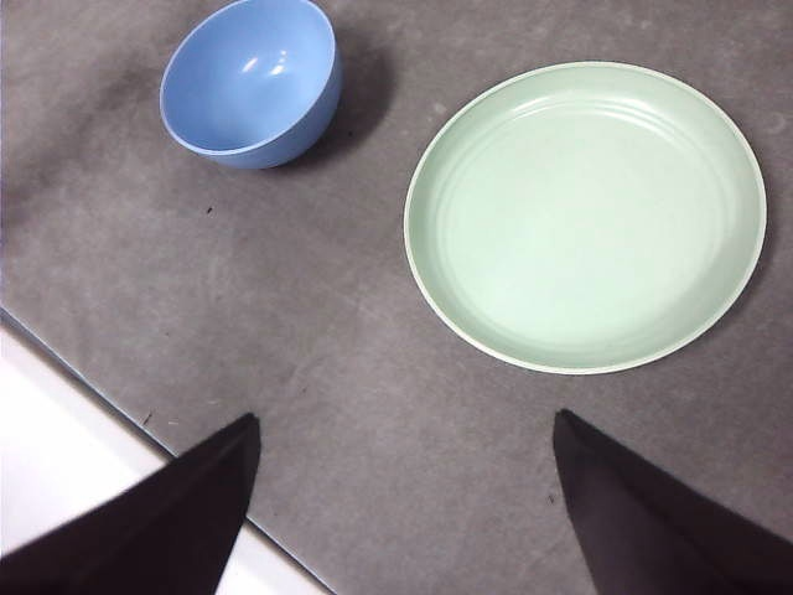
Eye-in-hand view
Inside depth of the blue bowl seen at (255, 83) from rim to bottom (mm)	49
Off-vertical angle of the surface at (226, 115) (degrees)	51
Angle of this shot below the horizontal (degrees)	65
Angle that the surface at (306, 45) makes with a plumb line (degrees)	32
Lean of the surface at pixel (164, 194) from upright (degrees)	90
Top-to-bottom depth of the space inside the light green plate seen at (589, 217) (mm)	24
